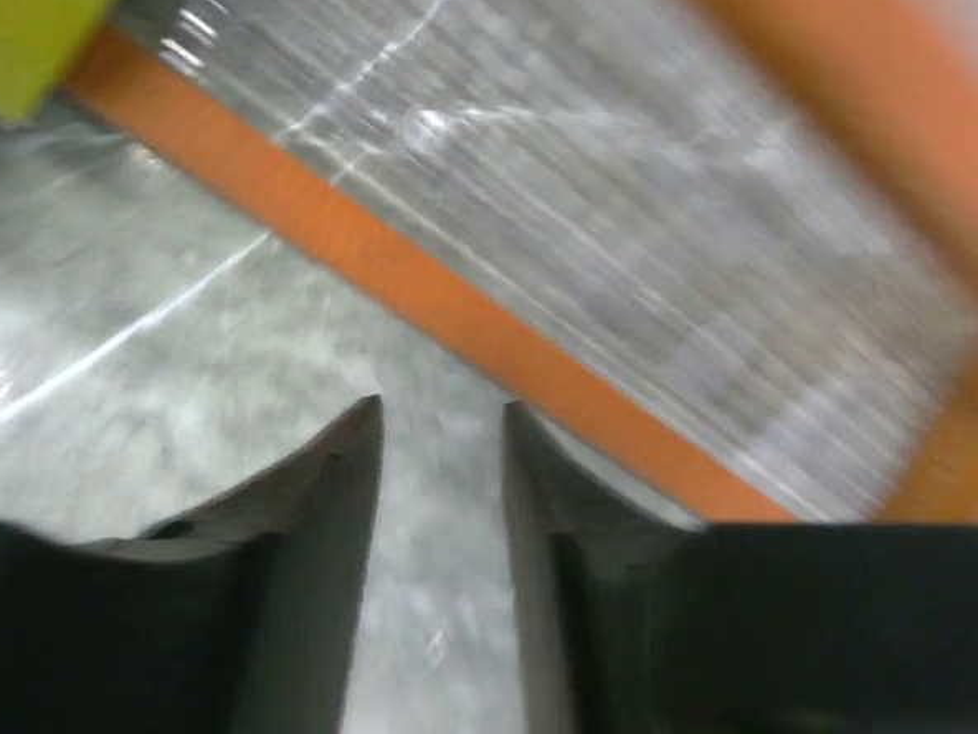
Would the hand remain short of the lime box @ x=12, y=9 following a 3 cm forward move along its axis?
Yes.

How deep is the orange rail @ x=418, y=295 relative to the fingertips, in the gripper's pointing direction?
Estimated 5.4 cm.

Horizontal alignment with the lime box @ x=12, y=9 requires moving which way, left or right?
Left, as far as I can tell.

